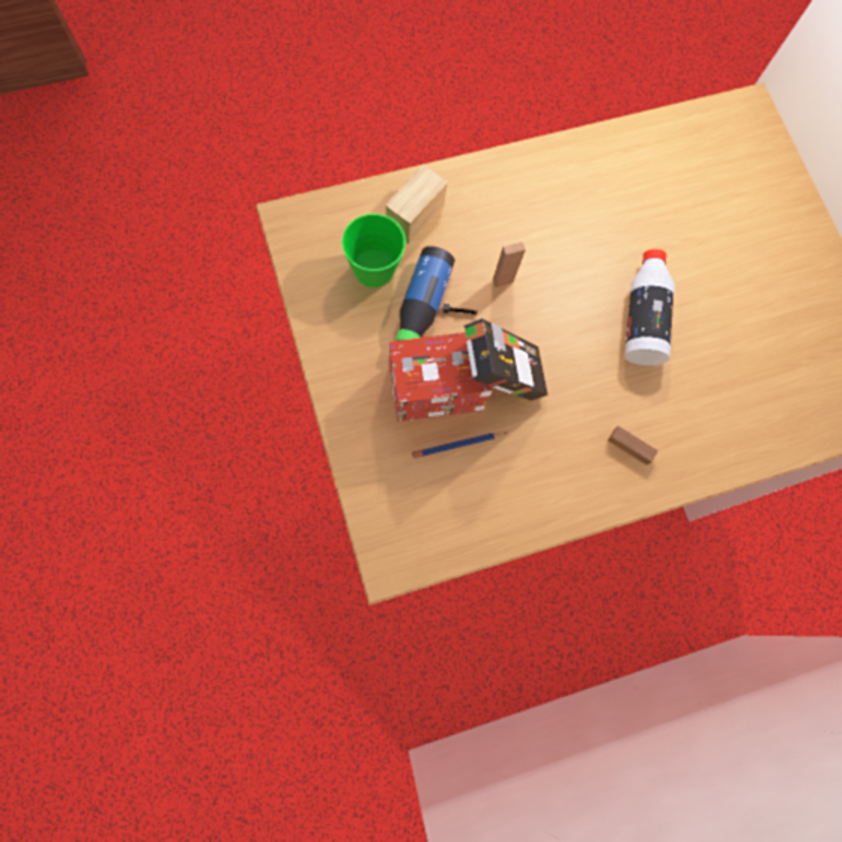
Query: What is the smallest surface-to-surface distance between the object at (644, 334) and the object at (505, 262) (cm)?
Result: 15
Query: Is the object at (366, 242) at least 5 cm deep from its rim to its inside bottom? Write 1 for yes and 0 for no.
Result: 1
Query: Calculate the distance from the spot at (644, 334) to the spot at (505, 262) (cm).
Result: 19
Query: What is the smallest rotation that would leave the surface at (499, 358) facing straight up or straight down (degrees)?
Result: 53
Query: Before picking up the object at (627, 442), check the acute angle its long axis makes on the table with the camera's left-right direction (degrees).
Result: 33
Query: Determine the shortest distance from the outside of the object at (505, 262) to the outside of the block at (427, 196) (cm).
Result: 12
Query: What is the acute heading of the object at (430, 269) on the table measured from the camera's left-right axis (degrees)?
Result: 72
